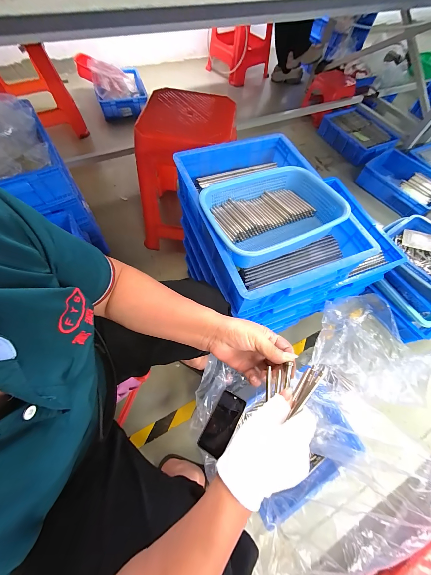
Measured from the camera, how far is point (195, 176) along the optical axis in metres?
0.58

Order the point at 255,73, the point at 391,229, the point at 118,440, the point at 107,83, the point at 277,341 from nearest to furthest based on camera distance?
the point at 277,341, the point at 118,440, the point at 391,229, the point at 107,83, the point at 255,73

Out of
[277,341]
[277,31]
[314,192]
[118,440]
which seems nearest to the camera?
[277,341]

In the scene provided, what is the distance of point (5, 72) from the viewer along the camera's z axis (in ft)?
4.55

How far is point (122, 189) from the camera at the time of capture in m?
1.16

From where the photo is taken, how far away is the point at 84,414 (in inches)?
10.54

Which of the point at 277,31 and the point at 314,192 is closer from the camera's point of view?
the point at 314,192

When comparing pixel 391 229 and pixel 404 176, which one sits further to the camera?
pixel 404 176

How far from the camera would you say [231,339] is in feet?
1.01

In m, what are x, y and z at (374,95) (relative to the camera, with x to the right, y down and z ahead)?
(1.126, -1.361, 1.579)

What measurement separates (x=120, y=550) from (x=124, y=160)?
4.533ft

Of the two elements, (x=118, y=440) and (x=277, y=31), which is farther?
(x=277, y=31)

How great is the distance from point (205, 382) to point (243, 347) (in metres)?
0.41

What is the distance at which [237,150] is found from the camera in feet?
1.86

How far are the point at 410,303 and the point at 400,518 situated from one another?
0.62 m

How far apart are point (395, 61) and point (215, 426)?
9.501 feet

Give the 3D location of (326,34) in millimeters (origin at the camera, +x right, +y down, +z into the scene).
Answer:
(794, -1798, 1585)

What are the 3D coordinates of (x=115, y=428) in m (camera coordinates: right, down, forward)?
(-0.193, 0.273, 0.431)

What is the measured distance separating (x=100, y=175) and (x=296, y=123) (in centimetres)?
131.0

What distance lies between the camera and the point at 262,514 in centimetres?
54.5

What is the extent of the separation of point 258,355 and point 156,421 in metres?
0.56

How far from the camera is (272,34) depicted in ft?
5.20

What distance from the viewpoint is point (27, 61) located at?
4.374ft
